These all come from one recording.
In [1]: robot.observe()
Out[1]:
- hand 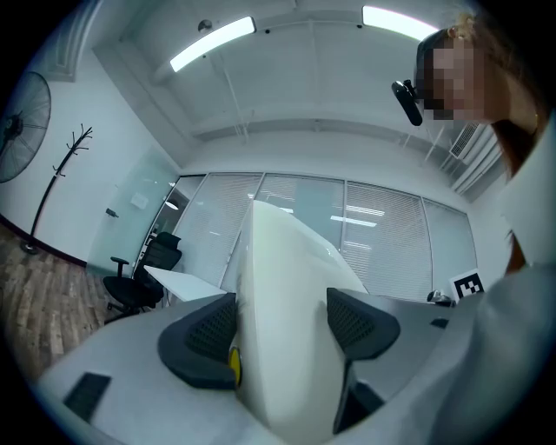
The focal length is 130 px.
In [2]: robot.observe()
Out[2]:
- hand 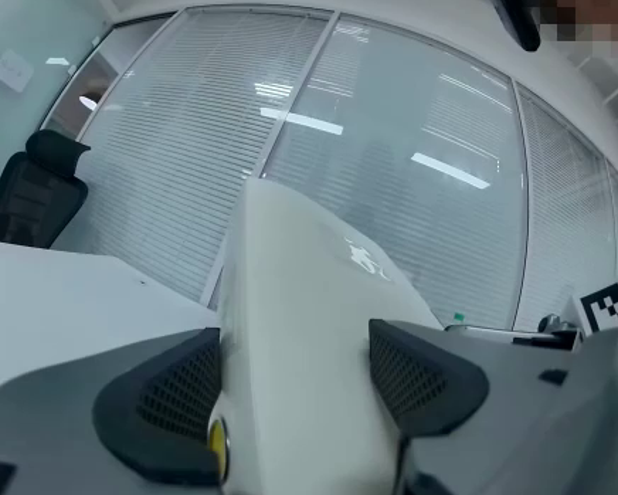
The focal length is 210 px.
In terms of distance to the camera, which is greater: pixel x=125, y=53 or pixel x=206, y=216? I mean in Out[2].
pixel x=125, y=53

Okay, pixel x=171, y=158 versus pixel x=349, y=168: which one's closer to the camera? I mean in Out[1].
pixel x=349, y=168

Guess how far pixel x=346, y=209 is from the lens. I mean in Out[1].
1.29 m

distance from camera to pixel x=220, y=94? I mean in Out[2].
0.70 m

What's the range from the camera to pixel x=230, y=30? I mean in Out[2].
0.74 m

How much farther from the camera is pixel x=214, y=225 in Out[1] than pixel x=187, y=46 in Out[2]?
0.78 m

